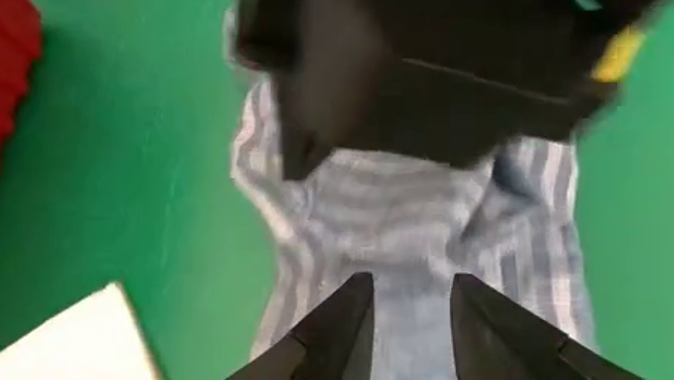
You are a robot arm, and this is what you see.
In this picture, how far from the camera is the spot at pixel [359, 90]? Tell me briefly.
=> In camera coordinates, the spot at pixel [359, 90] has a depth of 3.5 in.
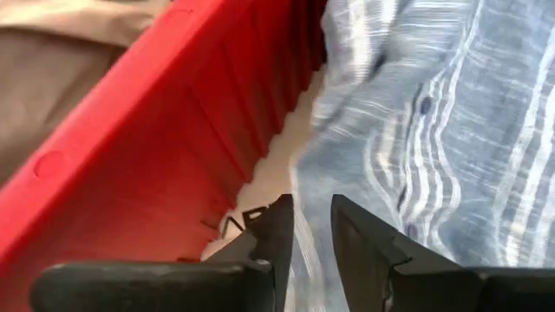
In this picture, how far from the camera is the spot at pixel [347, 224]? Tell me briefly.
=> In camera coordinates, the spot at pixel [347, 224] has a depth of 3.3 in.
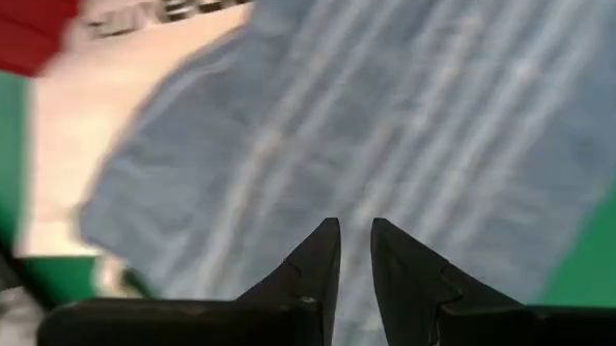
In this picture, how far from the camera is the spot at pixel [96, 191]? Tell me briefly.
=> In camera coordinates, the spot at pixel [96, 191] has a depth of 10.2 in.
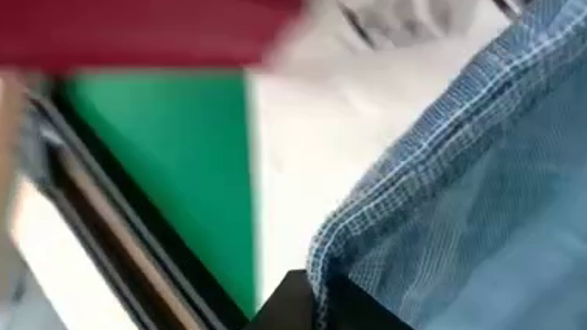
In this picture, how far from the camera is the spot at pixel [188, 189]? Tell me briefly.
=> In camera coordinates, the spot at pixel [188, 189] has a depth of 12.5 in.
